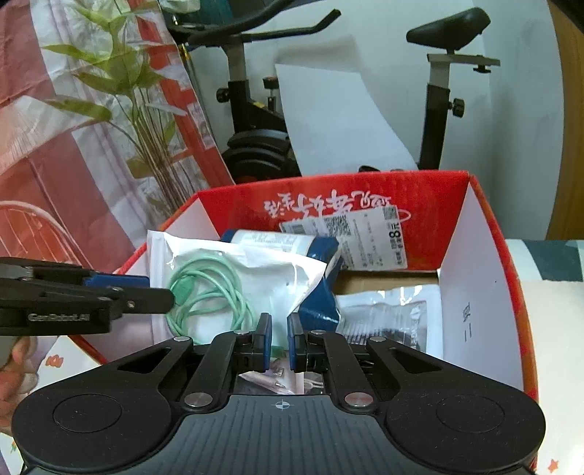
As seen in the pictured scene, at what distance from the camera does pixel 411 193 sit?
0.22 m

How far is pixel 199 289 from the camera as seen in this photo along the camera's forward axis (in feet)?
0.64

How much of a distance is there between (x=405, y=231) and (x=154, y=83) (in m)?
0.67

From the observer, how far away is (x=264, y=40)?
2.505 ft

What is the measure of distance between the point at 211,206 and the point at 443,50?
27.82 inches

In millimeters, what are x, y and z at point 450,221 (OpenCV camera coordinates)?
(159, -30, 218)

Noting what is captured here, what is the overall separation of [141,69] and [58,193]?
0.37m

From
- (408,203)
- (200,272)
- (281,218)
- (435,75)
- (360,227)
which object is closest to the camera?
(200,272)

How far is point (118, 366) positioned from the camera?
0.07m

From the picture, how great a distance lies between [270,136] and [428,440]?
33.42 inches

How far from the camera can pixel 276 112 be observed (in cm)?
75.2

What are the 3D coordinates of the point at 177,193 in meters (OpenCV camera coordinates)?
(-0.267, -0.158, 0.658)

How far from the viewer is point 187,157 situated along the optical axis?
67.1 centimetres

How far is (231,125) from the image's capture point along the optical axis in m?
0.85

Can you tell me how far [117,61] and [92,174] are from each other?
0.29 m

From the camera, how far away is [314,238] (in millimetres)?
266

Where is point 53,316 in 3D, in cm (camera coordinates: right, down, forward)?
(-11.0, 3.0, 9.4)

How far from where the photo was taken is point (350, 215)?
25.8 cm

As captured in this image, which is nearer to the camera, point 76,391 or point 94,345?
point 76,391

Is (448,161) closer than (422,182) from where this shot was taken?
No

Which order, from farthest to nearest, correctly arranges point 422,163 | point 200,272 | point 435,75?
point 422,163
point 435,75
point 200,272

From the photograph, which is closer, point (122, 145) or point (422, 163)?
point (122, 145)

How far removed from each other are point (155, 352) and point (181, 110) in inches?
28.85
